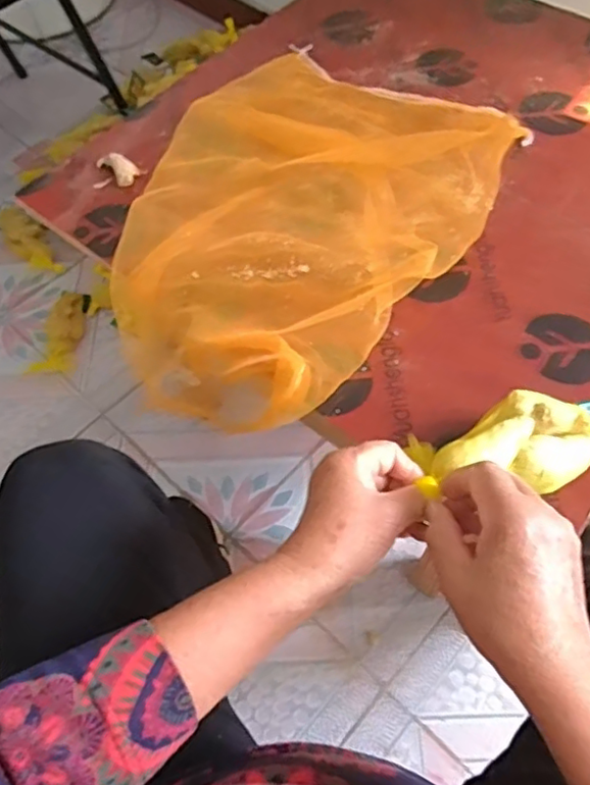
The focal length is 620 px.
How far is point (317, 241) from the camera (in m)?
0.558
